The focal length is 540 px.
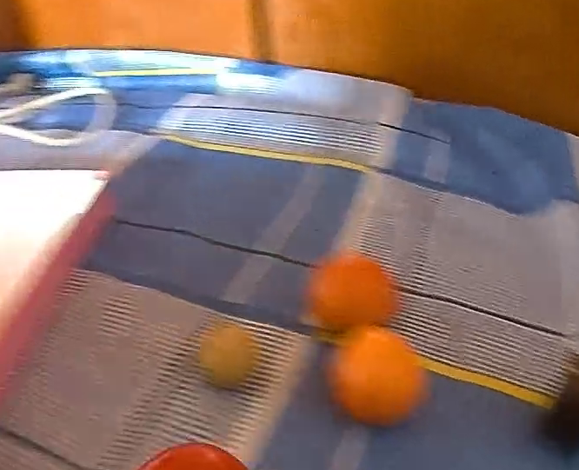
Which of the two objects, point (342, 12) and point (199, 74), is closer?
point (342, 12)

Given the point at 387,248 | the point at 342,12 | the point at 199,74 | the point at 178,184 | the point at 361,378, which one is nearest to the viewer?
the point at 361,378

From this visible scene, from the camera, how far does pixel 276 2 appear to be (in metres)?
0.482

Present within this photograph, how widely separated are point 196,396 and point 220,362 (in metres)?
0.018

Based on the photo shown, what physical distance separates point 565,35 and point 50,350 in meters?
0.466

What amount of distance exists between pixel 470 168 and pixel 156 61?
1.098 feet

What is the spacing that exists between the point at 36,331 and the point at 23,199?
0.121 metres

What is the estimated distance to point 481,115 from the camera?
427 mm

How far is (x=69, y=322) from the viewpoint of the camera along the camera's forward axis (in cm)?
24.2

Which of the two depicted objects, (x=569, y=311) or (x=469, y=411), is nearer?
(x=469, y=411)

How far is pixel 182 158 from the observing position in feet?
1.262

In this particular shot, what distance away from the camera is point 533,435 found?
0.648ft

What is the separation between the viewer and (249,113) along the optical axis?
42.2 centimetres

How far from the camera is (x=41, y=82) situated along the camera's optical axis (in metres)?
0.573

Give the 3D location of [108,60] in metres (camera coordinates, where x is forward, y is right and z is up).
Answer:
(0.539, -0.186, 0.197)

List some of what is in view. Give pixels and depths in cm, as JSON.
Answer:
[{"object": "small tan fruit", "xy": [229, 354], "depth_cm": 20.8}, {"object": "tray", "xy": [18, 339], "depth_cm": 21.0}]

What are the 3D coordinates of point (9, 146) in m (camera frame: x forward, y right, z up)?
(0.420, -0.238, 0.087)

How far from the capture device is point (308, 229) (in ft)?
1.030
